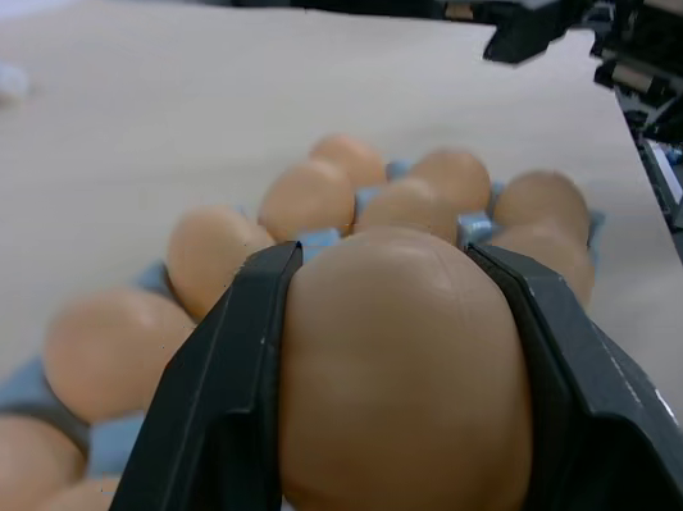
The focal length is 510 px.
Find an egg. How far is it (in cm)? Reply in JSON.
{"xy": [110, 343], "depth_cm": 13.8}
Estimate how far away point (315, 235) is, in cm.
20.0
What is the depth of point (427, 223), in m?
0.200
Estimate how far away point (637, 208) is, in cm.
28.5
